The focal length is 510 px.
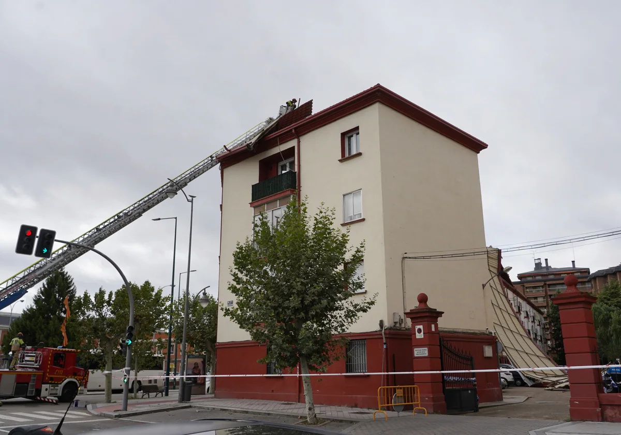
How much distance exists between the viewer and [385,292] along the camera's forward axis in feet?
64.2

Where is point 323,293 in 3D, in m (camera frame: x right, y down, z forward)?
(0.39, 2.34, 15.82)

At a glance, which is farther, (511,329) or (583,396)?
(511,329)

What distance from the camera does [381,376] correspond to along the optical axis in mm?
18609

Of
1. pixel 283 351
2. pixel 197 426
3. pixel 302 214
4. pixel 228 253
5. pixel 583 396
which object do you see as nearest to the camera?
pixel 197 426

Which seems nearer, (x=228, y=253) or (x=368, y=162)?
(x=368, y=162)

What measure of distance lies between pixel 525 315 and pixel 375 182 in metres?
60.0

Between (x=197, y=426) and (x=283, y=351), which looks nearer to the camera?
(x=197, y=426)

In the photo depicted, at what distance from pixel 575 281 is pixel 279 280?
8.33m

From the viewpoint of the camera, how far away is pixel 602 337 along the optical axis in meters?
47.1

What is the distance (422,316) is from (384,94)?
9750 millimetres

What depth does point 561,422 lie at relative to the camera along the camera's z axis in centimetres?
1294

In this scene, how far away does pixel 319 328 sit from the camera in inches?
627

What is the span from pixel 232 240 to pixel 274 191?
4078 mm

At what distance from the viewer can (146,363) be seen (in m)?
29.4

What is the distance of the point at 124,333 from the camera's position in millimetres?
25766

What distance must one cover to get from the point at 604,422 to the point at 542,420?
6.12 ft

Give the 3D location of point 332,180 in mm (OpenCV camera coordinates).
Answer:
(984, -1655, 22922)

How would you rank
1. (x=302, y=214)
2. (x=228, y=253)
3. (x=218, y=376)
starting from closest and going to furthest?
(x=302, y=214)
(x=218, y=376)
(x=228, y=253)

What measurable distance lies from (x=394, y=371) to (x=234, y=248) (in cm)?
1152

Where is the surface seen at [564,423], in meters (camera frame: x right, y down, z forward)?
(6.31, 5.10, 12.71)

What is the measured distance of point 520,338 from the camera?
27.2 metres

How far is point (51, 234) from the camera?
18906mm
